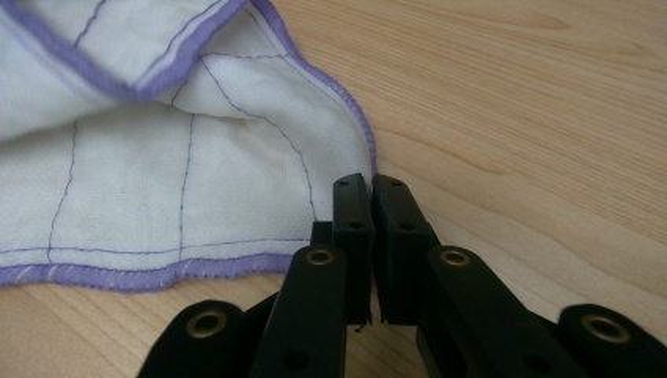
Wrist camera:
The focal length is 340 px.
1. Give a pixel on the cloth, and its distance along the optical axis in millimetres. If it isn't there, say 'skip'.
(158, 158), 110 mm
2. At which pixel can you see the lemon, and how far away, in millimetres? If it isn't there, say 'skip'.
skip
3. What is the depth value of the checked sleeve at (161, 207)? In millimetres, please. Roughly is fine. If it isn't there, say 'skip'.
skip
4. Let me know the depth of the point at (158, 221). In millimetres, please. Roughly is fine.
100 mm.
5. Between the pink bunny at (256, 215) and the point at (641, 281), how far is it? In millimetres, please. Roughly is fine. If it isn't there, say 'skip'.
skip
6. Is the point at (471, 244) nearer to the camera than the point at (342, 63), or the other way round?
The point at (471, 244).
